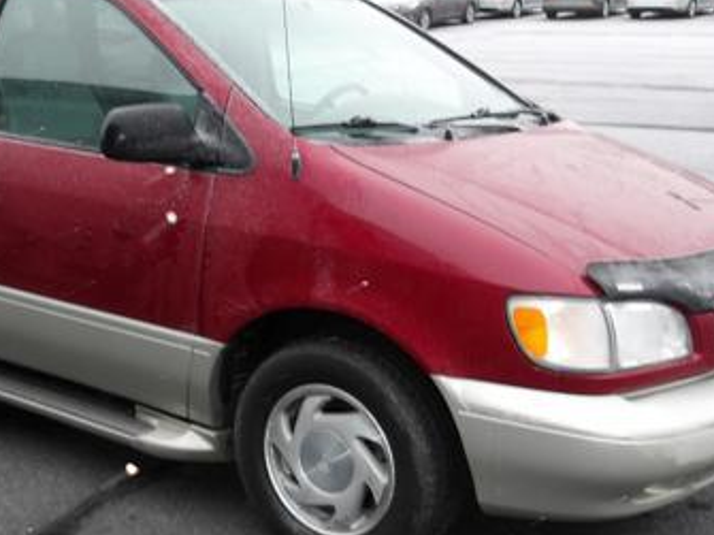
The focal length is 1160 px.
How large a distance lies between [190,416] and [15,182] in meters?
0.97

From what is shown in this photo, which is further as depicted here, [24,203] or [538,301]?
[24,203]

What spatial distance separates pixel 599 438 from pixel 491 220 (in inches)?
23.9

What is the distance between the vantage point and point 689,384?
3.10 meters

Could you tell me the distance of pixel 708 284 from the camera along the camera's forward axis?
10.2 ft

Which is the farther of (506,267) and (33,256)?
(33,256)

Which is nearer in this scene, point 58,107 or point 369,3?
point 58,107

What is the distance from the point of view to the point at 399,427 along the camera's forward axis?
3088 millimetres

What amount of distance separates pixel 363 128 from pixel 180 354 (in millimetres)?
882

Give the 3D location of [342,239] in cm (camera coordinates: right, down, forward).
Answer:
(-4, -7, 313)

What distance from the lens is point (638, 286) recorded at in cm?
297

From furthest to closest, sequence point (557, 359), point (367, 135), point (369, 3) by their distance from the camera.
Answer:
point (369, 3)
point (367, 135)
point (557, 359)

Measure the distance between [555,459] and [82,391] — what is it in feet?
5.53

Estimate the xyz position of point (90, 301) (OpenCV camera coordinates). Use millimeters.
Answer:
(-840, 107, 3608)

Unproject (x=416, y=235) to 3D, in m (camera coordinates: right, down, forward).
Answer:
(0.15, -0.08, 3.03)

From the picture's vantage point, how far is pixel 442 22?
32679 millimetres

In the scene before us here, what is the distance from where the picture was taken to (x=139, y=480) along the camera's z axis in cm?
395

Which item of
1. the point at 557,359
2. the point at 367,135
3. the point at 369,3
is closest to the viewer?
the point at 557,359

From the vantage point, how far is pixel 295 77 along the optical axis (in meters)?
3.69

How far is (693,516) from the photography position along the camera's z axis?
3804mm

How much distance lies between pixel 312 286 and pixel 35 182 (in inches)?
43.3

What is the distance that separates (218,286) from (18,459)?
4.18 ft

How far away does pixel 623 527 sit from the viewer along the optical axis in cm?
372
